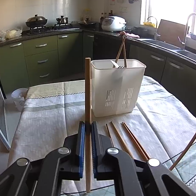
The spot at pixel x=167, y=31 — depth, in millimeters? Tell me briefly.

About 1253 millimeters from the camera.

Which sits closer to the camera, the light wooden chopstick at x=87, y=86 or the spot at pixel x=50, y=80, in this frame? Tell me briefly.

That's the light wooden chopstick at x=87, y=86.

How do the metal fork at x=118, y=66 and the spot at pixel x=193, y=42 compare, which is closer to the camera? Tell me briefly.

The metal fork at x=118, y=66 is in front.

